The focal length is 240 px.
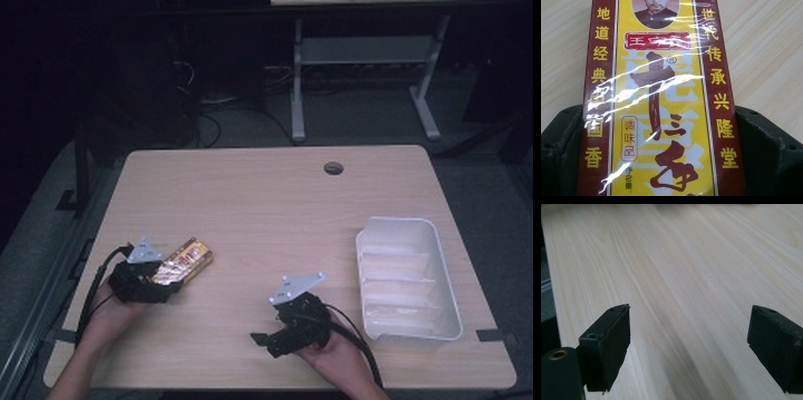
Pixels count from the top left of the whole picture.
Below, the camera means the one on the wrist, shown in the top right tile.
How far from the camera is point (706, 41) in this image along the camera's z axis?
0.097 metres

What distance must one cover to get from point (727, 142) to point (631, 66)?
0.138 ft

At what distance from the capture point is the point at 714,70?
92mm

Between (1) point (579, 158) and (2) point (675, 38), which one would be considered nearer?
(1) point (579, 158)

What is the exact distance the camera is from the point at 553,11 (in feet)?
0.489

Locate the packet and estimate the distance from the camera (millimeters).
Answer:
[658, 113], 82 millimeters

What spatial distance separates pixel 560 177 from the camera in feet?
0.195

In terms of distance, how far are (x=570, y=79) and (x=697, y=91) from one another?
79mm

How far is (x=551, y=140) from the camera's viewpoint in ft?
0.206

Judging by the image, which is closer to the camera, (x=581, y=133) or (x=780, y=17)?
(x=581, y=133)

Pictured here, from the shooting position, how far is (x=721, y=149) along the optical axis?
0.261 feet

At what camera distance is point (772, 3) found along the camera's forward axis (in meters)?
0.161

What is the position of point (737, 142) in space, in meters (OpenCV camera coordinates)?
(0.021, 0.014, 0.082)

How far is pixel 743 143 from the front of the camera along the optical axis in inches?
3.24

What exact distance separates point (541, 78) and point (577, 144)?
7.8cm

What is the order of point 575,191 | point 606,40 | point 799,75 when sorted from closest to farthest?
point 575,191 < point 606,40 < point 799,75

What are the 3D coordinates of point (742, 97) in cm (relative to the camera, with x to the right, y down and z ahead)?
(3.6, 0.0, 13.3)
